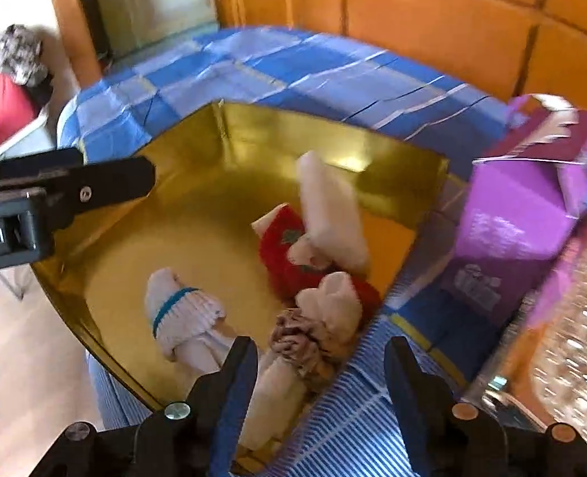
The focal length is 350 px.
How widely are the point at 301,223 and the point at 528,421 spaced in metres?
0.189

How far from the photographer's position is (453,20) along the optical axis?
16.54 inches

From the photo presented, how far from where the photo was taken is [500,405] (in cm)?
10.5

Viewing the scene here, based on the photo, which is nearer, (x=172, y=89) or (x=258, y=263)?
(x=258, y=263)

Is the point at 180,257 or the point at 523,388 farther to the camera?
the point at 180,257

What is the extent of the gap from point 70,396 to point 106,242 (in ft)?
2.196

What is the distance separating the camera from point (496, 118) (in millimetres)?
384

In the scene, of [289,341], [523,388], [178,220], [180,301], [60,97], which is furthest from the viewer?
[60,97]

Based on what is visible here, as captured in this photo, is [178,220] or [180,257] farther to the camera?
[178,220]

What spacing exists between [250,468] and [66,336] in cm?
90.0

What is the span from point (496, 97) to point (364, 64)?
223mm

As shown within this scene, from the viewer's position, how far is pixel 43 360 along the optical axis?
0.750m

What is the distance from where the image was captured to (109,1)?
91.44 inches

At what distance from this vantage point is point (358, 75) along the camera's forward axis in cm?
48.6

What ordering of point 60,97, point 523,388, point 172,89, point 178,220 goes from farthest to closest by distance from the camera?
point 60,97 > point 172,89 > point 178,220 > point 523,388

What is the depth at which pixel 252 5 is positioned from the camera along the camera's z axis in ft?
4.641

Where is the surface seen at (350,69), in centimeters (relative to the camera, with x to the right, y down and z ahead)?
(8.7, -27.2, 50.4)

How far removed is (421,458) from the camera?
61mm

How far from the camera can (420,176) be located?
0.292 m

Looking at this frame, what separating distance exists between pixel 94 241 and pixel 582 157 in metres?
0.391

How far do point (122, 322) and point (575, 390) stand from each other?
299 mm

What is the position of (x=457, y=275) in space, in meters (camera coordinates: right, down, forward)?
(0.111, 0.025, 0.216)

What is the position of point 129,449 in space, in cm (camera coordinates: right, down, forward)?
(-3.9, 4.7, 6.2)
